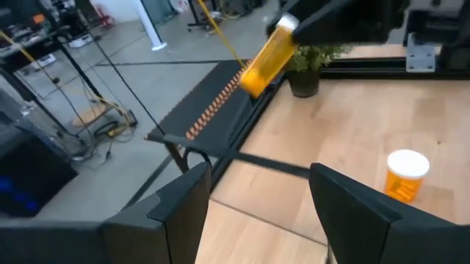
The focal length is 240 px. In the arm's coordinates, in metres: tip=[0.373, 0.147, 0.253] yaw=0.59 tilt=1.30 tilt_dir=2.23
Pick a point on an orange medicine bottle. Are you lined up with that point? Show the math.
Orange medicine bottle: at (280, 48)
Where the gripper would land if lowered vertically: below the picture
Gap right in the picture ≈ 0.029 m
Gap up in the picture ≈ 0.110 m
Picture right, in the arm's axes = (cos(yaw), sin(yaw)) = (cos(0.59), sin(0.59)) = (0.831, 0.556)
Picture up, in the arm's axes = (-sin(yaw), cos(yaw)) = (-0.556, 0.831)
Move = gap right × picture right + gap up × picture up = 0.029 × (0.831, 0.556) + 0.110 × (-0.556, 0.831) = (-0.037, 0.108) m
Target = tip + move = (0.373, 0.147) + (-0.037, 0.108) = (0.336, 0.255) m
Distance to move = √((-0.037)² + 0.108²) = 0.114 m
Lined up (within 0.02 m)? 0.114 ≥ 0.02, so no
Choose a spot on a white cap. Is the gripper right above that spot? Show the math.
White cap: at (407, 162)
Where the gripper would land if lowered vertically: below the picture
Gap right in the picture ≈ 0.168 m
Gap up in the picture ≈ 0.147 m
Picture right, in the arm's axes = (cos(yaw), sin(yaw)) = (cos(0.59), sin(0.59)) = (0.831, 0.556)
Picture up, in the arm's axes = (-sin(yaw), cos(yaw)) = (-0.556, 0.831)
Move = gap right × picture right + gap up × picture up = 0.168 × (0.831, 0.556) + 0.147 × (-0.556, 0.831) = (0.058, 0.216) m
Target = tip + move = (0.373, 0.147) + (0.058, 0.216) = (0.431, 0.363) m
Distance to move = √(0.058² + 0.216²) = 0.224 m
Lined up (within 0.02 m)? 0.224 ≥ 0.02, so no
